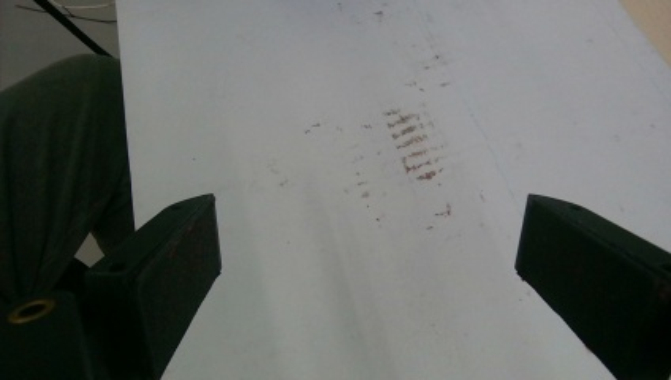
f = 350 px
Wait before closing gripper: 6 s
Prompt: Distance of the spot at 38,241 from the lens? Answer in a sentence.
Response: The z-distance from the camera to the spot at 38,241 is 15.9 inches.

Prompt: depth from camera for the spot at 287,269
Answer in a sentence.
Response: Measured from the camera, the spot at 287,269 is 10.3 inches away.

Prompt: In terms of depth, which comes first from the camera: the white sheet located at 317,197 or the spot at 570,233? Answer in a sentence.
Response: Depth-wise, of the white sheet located at 317,197 and the spot at 570,233, the nearer is the spot at 570,233.

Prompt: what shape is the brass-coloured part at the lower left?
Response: It's a ring, seen as an oval from this angle.

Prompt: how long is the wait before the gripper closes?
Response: The wait is 6 s.

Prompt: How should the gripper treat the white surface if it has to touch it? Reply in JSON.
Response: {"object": "white surface", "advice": "approach slowly and touch lightly, without dragging the fingers across it"}

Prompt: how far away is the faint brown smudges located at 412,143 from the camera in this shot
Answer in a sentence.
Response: Along the camera's viewing axis, the faint brown smudges located at 412,143 is 11.7 inches out.

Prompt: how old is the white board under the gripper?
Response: I can't tell its age from a photo.

